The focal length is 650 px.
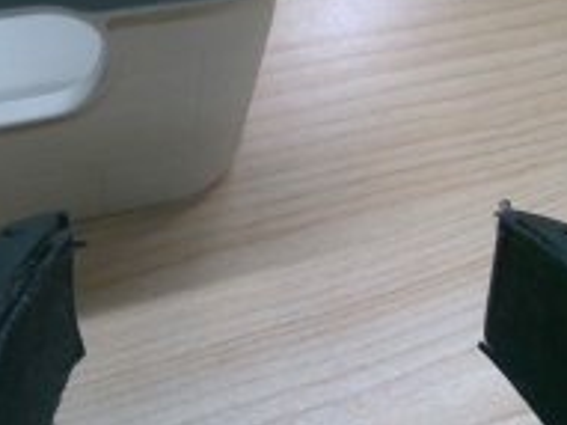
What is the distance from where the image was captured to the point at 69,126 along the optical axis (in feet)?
0.472

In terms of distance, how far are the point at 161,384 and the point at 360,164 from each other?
0.313ft

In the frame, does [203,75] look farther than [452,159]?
No

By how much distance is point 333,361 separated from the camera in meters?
0.163

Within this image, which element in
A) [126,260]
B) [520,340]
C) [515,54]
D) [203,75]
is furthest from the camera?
[515,54]

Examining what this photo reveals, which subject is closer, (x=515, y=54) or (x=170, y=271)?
(x=170, y=271)

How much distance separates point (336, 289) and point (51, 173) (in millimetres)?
81

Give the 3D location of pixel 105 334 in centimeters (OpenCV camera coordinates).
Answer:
(-4.5, 3.0, 15.7)

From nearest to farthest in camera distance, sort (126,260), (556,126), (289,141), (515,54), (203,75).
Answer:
(203,75) < (126,260) < (289,141) < (556,126) < (515,54)

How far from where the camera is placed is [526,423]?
16.2cm

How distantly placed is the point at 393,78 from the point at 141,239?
4.46 inches

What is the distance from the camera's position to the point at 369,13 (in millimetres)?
260

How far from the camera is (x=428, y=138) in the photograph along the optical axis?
0.220 m

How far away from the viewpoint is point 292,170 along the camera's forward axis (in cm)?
20.1

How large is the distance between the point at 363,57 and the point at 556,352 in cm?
17.1

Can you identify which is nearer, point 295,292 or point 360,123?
point 295,292

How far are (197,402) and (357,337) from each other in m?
0.045

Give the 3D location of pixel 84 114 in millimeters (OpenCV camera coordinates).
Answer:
(-45, -22, 143)

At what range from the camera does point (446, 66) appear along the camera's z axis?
245 millimetres

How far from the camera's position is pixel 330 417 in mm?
154

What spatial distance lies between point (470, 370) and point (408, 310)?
0.069 ft

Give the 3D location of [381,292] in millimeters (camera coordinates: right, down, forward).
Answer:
(26, 22, 178)

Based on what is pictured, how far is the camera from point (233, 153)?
18.8 centimetres
